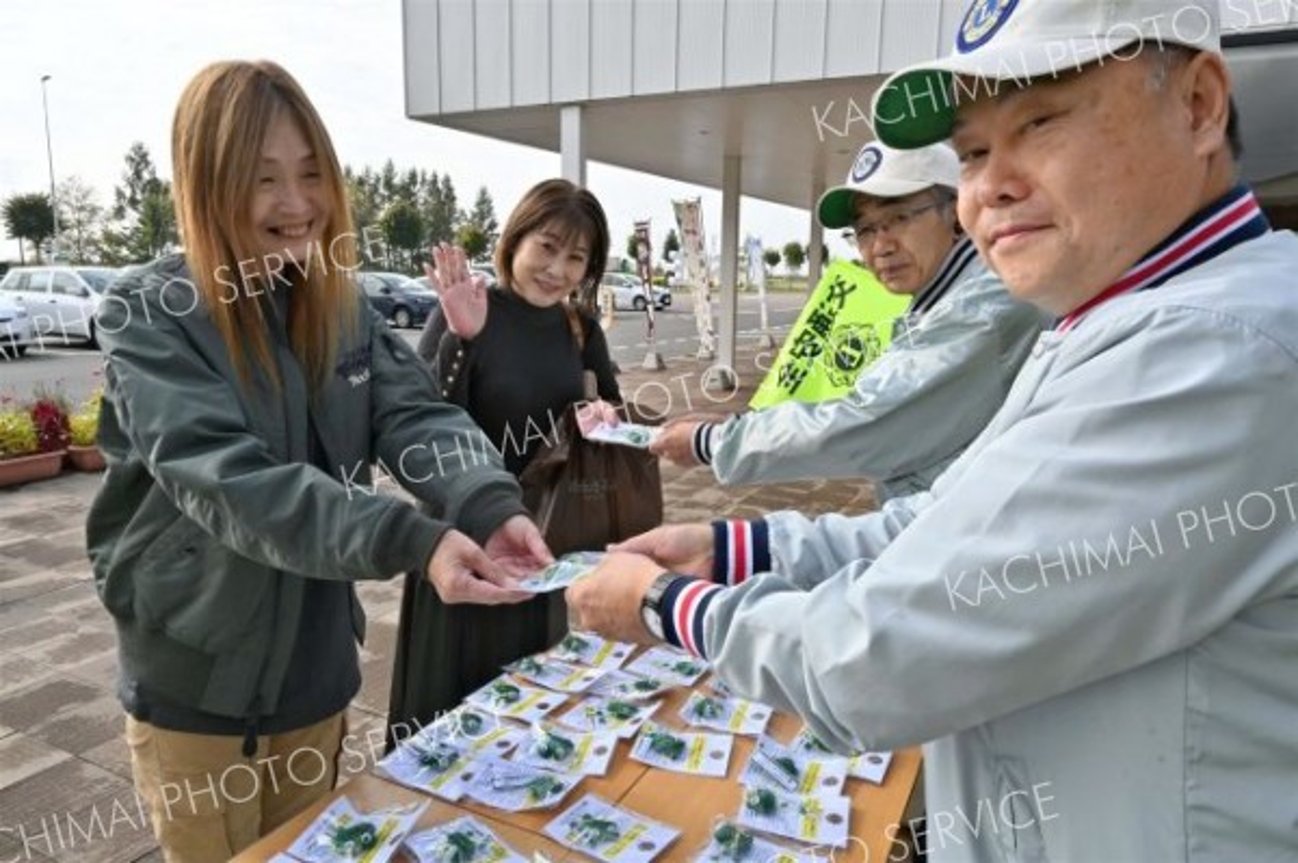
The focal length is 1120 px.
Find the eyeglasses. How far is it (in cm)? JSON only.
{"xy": [888, 223], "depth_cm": 159.6}
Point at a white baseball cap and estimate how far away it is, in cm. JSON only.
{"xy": [888, 178], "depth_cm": 154.2}
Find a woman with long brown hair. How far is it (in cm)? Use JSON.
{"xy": [518, 414], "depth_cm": 184.0}
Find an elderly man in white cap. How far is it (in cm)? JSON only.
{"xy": [916, 364], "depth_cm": 149.1}
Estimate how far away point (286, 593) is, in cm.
120.5
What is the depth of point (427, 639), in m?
1.527
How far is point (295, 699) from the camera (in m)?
1.267
